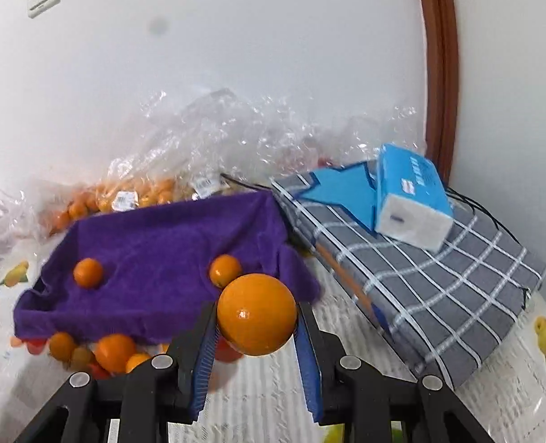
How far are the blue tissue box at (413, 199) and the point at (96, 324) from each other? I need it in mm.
~350mm
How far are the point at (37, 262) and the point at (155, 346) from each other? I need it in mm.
~329mm
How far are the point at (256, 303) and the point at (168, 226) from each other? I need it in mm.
~325mm
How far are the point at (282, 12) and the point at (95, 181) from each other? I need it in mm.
~513mm
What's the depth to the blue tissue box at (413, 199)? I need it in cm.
~27.0cm
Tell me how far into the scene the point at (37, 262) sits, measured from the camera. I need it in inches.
~13.8in
